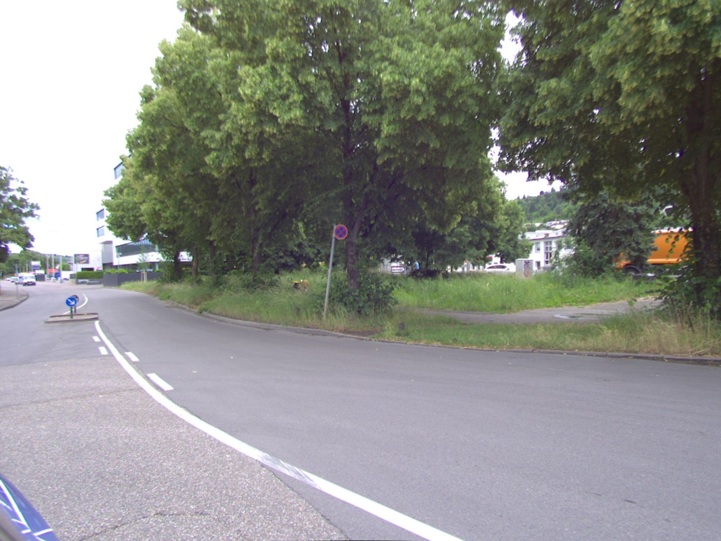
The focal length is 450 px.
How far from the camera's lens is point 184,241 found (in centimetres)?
3320

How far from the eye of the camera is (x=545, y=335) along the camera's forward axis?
10.0 metres

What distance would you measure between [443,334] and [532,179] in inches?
224

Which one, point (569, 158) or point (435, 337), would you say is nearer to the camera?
point (569, 158)

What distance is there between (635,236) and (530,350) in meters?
17.8

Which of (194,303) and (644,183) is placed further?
(194,303)

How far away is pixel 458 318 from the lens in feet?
49.8

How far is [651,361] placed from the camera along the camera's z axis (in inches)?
312

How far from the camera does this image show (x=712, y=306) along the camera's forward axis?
892cm

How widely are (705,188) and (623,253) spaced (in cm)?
1482

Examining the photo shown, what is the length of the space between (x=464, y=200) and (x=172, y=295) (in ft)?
79.3

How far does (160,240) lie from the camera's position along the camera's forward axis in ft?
134

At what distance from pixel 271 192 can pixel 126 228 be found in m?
25.5

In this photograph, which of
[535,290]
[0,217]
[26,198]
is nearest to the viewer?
[535,290]

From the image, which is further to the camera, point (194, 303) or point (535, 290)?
point (194, 303)

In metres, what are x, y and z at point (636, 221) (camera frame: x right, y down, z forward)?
(14.68, -2.54, 23.84)

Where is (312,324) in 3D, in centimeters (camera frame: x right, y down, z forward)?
(-143, 159, 1355)

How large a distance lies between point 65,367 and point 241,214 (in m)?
13.1

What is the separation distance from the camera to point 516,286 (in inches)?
801

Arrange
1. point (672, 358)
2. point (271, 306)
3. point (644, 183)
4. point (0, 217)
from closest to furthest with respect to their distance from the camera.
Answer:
1. point (672, 358)
2. point (644, 183)
3. point (271, 306)
4. point (0, 217)

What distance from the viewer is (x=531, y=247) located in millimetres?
70787

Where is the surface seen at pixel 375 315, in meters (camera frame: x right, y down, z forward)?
(0.48, 1.36, 14.05)

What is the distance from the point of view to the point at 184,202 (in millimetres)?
25266
